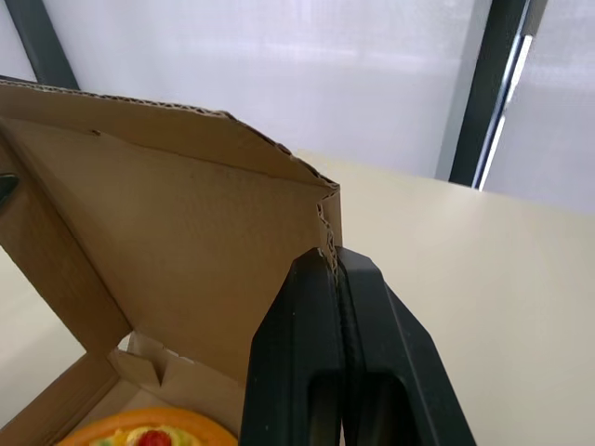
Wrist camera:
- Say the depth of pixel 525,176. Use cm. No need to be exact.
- 67 cm
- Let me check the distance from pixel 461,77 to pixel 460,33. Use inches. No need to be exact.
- 3 in
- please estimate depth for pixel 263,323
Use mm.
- 70 mm
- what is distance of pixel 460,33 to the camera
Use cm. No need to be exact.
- 57 cm
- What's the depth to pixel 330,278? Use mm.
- 76 mm
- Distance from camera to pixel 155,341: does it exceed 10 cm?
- yes
